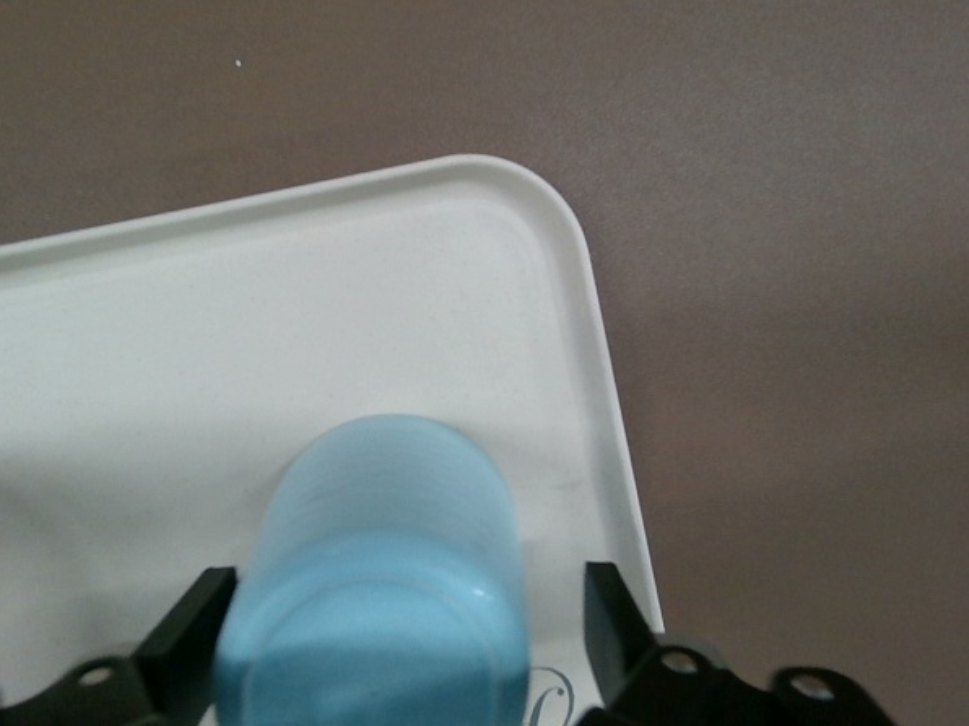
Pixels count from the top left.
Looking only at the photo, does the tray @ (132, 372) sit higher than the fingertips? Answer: Yep
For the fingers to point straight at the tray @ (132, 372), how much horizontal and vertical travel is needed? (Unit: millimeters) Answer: left: 83, then up: 52
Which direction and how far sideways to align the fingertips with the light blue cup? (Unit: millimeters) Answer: left: 3
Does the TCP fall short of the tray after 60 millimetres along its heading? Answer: Nope
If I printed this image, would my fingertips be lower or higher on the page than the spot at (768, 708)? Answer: Higher
